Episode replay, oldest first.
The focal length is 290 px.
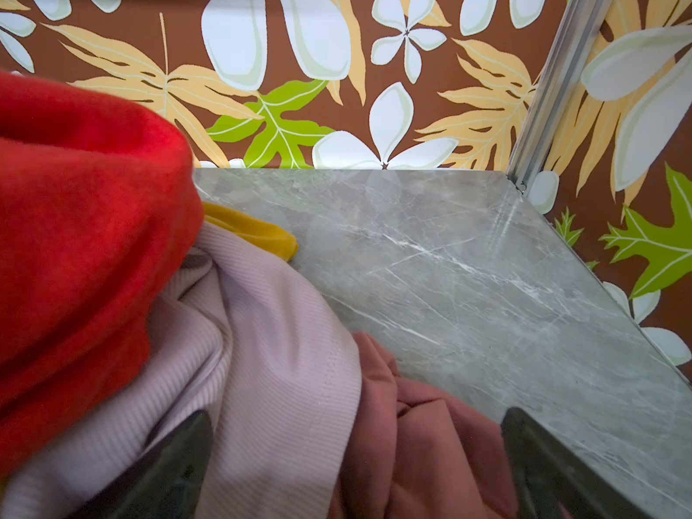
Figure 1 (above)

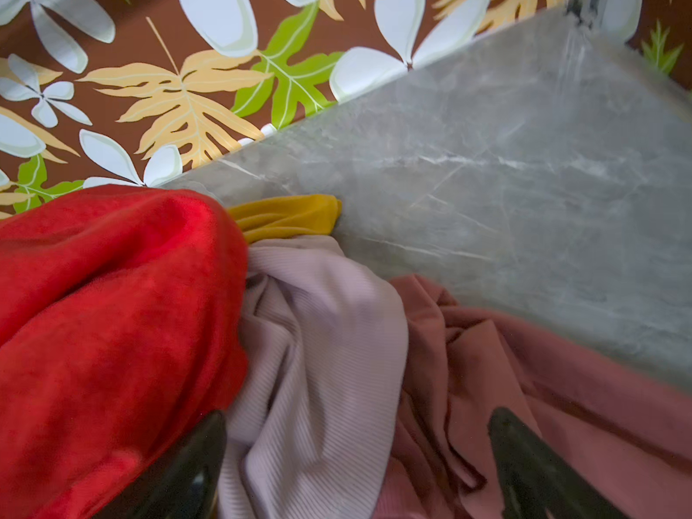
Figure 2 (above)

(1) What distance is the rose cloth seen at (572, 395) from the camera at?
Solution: 156 mm
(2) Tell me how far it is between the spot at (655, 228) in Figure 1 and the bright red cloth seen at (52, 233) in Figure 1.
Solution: 431 mm
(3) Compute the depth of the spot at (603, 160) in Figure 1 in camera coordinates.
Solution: 339 mm
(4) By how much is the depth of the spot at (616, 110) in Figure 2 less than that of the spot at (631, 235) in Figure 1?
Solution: 57 mm
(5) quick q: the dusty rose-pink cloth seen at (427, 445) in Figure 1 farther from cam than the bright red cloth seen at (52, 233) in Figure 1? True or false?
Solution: true
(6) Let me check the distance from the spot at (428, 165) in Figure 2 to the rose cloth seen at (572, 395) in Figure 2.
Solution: 222 mm
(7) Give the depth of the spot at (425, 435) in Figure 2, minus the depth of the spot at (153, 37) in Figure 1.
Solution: -212 mm
